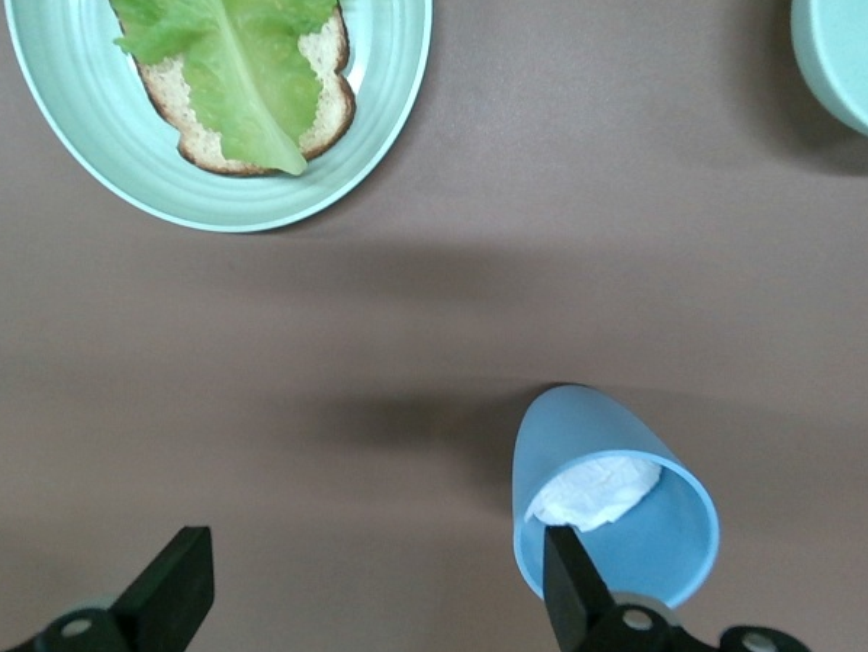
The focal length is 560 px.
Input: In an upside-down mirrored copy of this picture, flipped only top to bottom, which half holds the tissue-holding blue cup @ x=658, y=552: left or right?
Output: right
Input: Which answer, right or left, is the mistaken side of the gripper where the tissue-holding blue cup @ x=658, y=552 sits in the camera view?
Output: left
